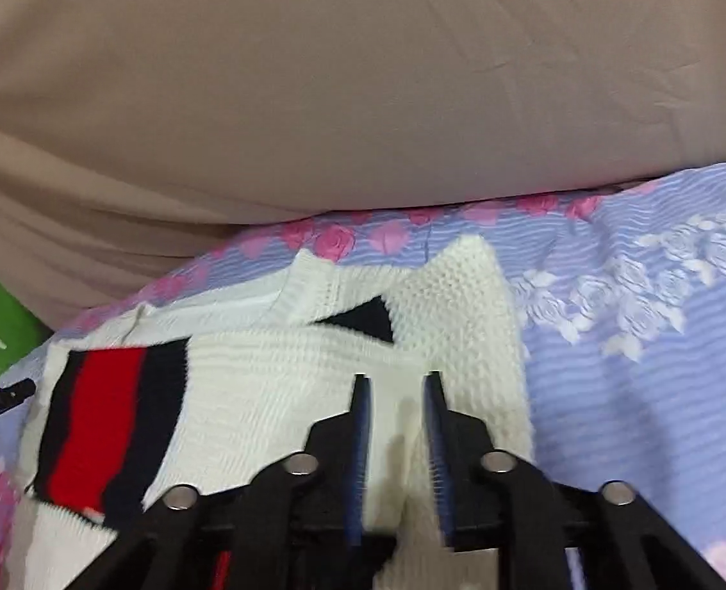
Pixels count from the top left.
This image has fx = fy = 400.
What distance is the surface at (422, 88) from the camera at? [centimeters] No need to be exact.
20 centimeters.

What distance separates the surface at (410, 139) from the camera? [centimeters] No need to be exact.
23 centimeters.

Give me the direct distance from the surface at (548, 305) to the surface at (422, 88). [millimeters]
135 millimeters.

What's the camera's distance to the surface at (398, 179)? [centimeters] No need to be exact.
26 centimeters.

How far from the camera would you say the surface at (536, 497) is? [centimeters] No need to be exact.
7 centimeters.

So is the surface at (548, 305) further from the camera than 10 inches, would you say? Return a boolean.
False

